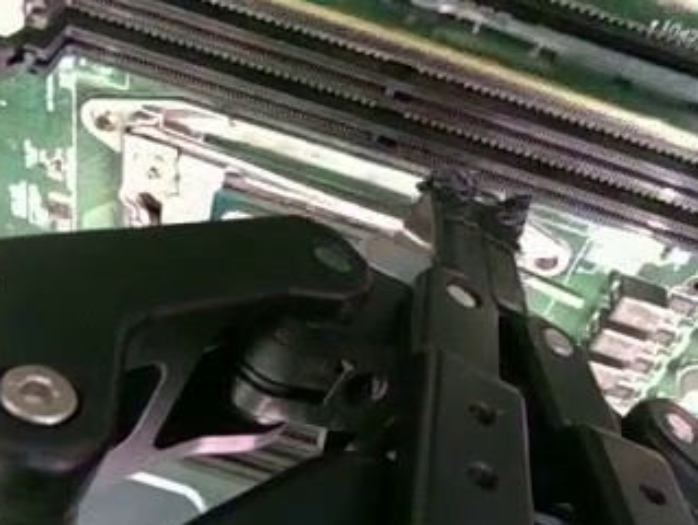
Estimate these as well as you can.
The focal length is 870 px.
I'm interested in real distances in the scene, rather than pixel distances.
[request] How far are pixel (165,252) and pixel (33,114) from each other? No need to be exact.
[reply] Straight line: 10 centimeters.
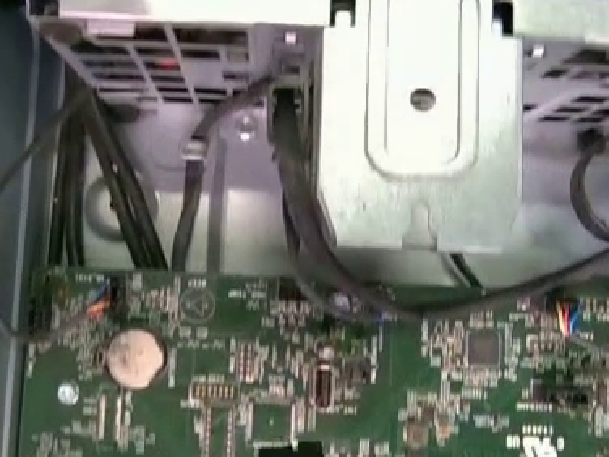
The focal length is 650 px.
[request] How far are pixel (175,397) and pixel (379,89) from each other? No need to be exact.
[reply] Straight line: 13 centimeters.
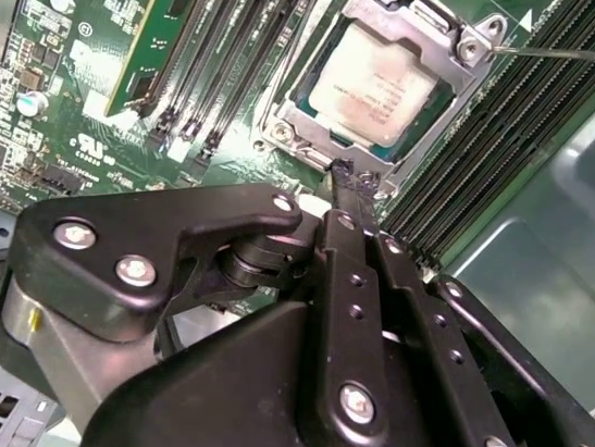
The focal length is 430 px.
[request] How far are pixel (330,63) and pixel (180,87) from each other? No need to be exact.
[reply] Straight line: 6 centimeters.
